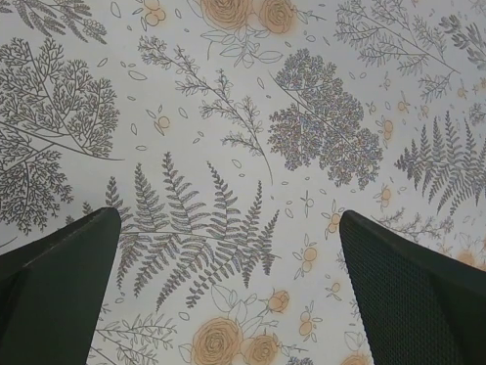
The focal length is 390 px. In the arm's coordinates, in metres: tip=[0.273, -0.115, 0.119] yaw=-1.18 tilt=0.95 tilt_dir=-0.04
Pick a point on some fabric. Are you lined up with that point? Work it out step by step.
Fabric: pixel (234, 90)
Where the gripper would land if it went straight down: (145, 194)
Offset right in the image ≈ 0.060 m
Offset up in the image ≈ 0.068 m
Image right, in the arm's axes = (cos(yaw), sin(yaw)) = (cos(-1.18), sin(-1.18)) = (0.381, -0.925)
Image up, in the arm's axes = (-sin(yaw), cos(yaw)) = (0.925, 0.381)
Move = offset right · image right + offset up · image up = 0.060 · (0.381, -0.925) + 0.068 · (0.925, 0.381) = (0.086, -0.030) m
Target = tip + move = (0.273, -0.115) + (0.086, -0.030) = (0.359, -0.145) m
Distance to move = √(0.086² + (-0.030)²) = 0.091 m
Lined up (within 0.02 m)? 0.091 ≥ 0.02, so no
